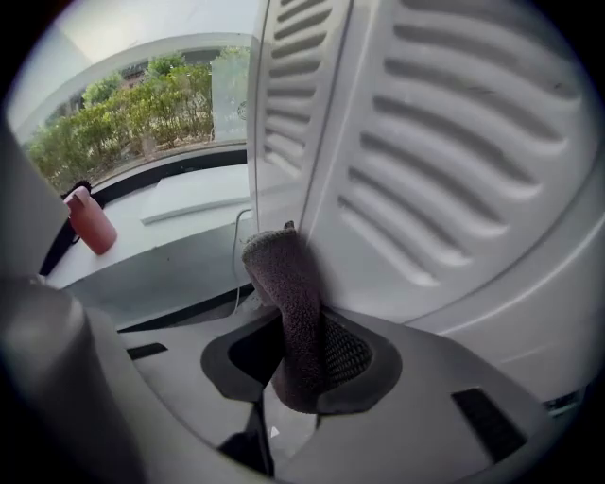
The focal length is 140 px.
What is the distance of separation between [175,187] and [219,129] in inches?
12.51

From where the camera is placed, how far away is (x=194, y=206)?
257 millimetres

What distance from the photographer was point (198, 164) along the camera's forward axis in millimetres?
352

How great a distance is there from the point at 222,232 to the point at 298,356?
0.871ft

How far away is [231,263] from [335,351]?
1.094ft

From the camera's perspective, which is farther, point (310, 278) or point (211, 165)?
point (211, 165)

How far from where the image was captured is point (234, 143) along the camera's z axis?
1.450 feet

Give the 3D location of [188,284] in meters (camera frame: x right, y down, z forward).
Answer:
(-0.285, 0.112, 0.288)

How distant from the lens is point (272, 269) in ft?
0.235

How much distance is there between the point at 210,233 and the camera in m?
0.247

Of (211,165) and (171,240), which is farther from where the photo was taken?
(211,165)

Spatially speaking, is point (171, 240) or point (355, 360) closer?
point (355, 360)

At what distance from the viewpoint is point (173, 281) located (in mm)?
251

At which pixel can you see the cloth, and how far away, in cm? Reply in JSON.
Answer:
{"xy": [281, 275], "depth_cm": 7.1}

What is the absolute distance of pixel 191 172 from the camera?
1.134 ft

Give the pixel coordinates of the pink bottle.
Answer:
(91, 222)

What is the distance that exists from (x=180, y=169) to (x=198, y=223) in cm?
25.9

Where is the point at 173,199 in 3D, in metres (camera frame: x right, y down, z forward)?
(-0.303, -0.090, 0.257)

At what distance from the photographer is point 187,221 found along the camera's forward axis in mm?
242
